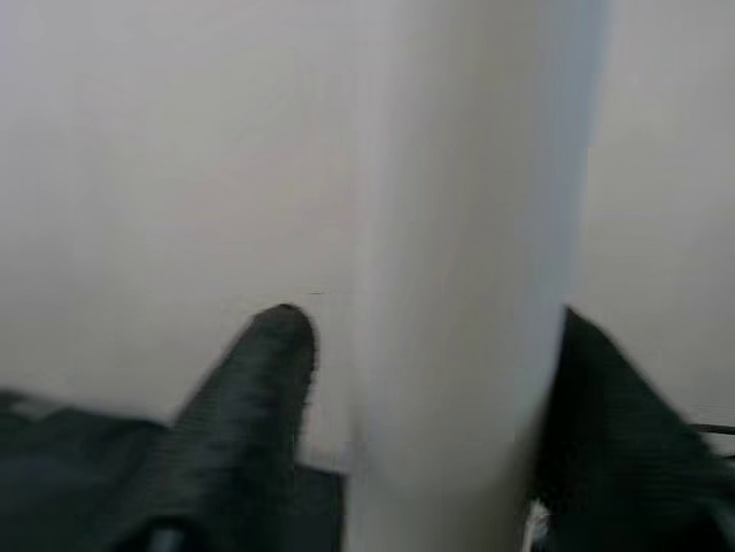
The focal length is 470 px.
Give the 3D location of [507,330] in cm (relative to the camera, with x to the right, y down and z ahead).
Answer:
(1.8, 0.7, 6.4)

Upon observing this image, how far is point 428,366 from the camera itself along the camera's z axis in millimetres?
65

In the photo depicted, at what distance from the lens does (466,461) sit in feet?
0.23

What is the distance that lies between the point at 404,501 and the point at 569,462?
0.03 meters

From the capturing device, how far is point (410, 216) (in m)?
0.06

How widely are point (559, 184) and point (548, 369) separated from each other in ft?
0.09

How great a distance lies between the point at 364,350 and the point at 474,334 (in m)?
0.02

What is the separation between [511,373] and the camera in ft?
0.21

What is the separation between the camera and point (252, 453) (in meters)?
0.06

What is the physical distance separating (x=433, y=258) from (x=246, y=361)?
33mm

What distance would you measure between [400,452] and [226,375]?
2.8cm

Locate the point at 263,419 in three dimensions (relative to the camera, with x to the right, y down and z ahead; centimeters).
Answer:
(-1.5, 2.0, 6.4)

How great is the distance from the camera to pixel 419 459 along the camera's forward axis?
70 millimetres

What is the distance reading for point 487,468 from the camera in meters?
0.07

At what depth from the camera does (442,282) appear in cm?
6.3

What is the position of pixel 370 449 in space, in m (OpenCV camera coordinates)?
(0.000, 0.027, 0.074)

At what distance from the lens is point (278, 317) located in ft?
0.28
